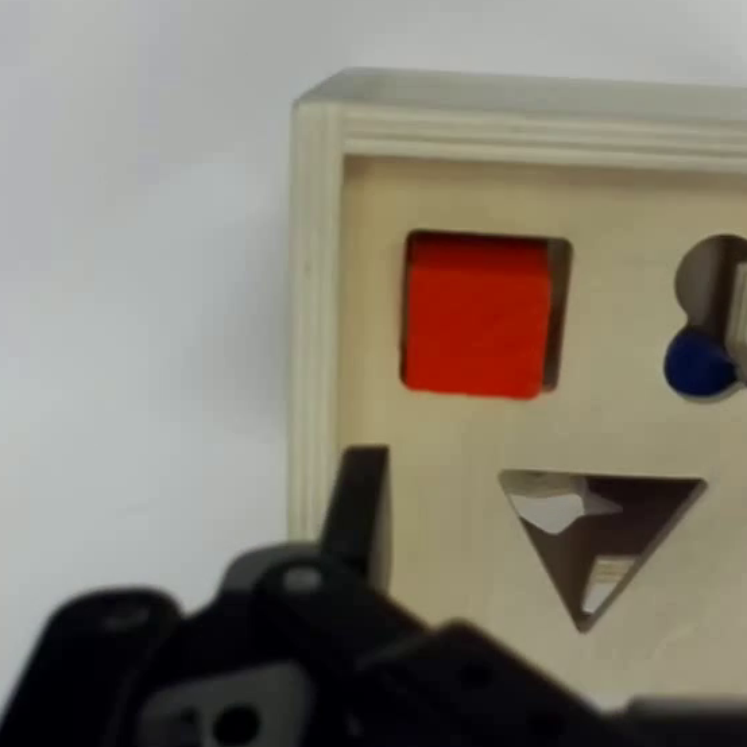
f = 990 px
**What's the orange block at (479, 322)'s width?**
3 cm

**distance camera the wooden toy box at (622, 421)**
22 cm

